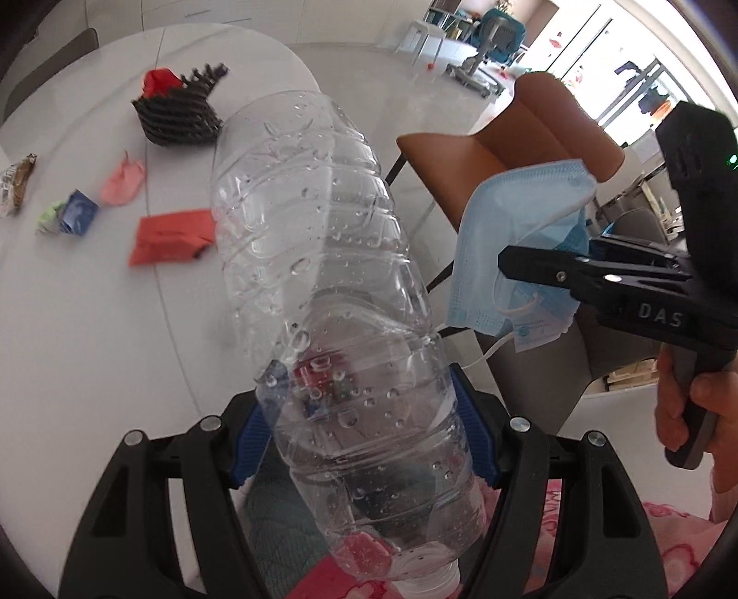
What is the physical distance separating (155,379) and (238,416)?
13.2 centimetres

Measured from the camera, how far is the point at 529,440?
0.065m

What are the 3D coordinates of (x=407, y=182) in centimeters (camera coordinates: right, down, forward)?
(21.4, -58.2, 130.5)

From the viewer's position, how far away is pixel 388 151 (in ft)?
4.443

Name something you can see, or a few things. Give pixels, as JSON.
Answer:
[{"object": "empty clear plastic bottle", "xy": [323, 258]}]

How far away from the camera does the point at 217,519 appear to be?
4.1cm

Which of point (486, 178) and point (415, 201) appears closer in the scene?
point (486, 178)

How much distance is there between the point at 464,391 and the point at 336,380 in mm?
47

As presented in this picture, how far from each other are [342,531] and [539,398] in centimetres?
72.3

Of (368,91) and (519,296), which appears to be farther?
(368,91)

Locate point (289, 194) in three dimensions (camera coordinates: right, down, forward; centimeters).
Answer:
(-2.8, -4.0, 9.9)

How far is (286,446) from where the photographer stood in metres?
0.083

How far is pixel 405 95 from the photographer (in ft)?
5.366

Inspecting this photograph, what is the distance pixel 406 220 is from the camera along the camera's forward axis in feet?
4.025

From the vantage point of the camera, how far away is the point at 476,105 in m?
1.936

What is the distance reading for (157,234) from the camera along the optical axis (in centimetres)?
17.5

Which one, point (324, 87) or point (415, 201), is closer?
point (415, 201)

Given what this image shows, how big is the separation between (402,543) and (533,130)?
1.079m
